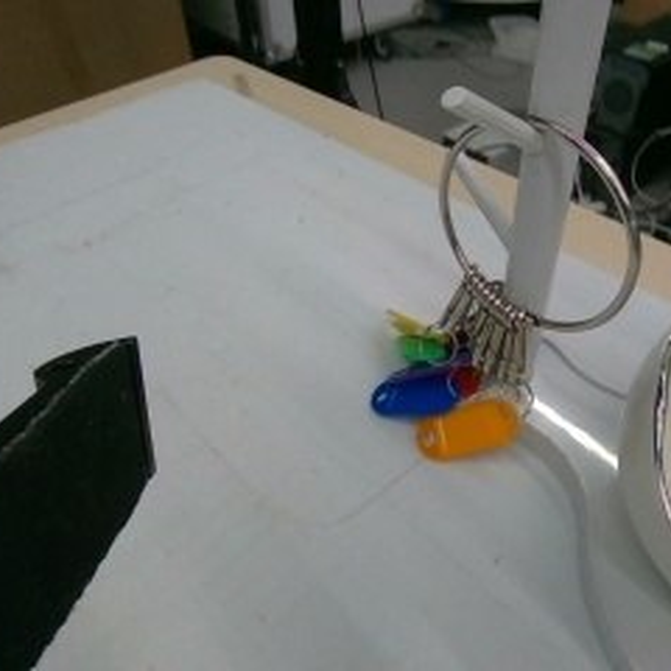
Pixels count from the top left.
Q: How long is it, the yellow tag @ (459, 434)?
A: 4.7 centimetres.
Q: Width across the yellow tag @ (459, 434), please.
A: 2.1 centimetres.
